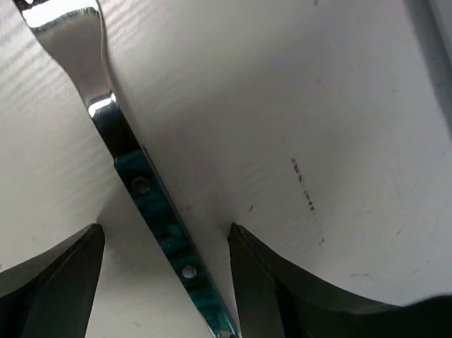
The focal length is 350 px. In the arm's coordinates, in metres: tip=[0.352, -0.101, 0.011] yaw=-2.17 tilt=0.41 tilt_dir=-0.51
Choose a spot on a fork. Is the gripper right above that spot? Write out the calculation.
Fork: at (153, 203)
Where the gripper would land: (165, 233)
Offset right in the image ≈ -0.004 m
Offset up in the image ≈ 0.018 m
Image right, in the arm's axes = (cos(yaw), sin(yaw)) = (cos(-2.17), sin(-2.17)) = (-0.564, -0.826)
Image up, in the arm's axes = (-sin(yaw), cos(yaw)) = (0.826, -0.564)
Move = offset right * image right + offset up * image up = -0.004 * (-0.564, -0.826) + 0.018 * (0.826, -0.564) = (0.017, -0.007) m
Target = tip + move = (0.352, -0.101) + (0.017, -0.007) = (0.369, -0.108) m
Length of the move = sqrt(0.017^2 + (-0.007)^2) = 0.018 m
Lined up (within 0.02 m)? 0.018 < 0.02, so yes
